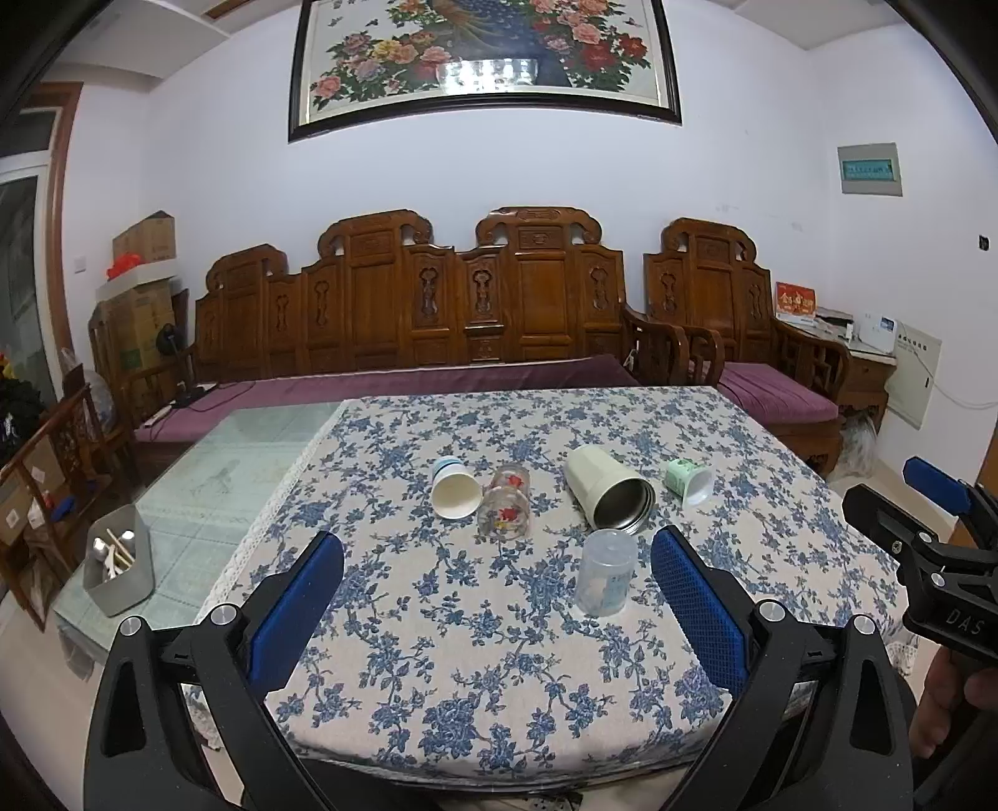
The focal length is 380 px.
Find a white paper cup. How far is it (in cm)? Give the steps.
Pixel: (455, 494)
Opposite edges: (431, 487), (481, 487)
Apparent size = 481 - 431 = 50 px
True size ~ 6.7 cm
Distance from the camera = focal length * true size / apparent size = 380 * 6.7 / 50 = 50.9 cm
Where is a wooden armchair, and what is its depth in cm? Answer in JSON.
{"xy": [705, 280], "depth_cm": 147.0}
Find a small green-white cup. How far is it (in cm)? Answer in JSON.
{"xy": [687, 480], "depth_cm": 49.4}
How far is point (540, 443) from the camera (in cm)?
70.9
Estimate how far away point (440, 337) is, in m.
1.537
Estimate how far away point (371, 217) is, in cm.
141.0
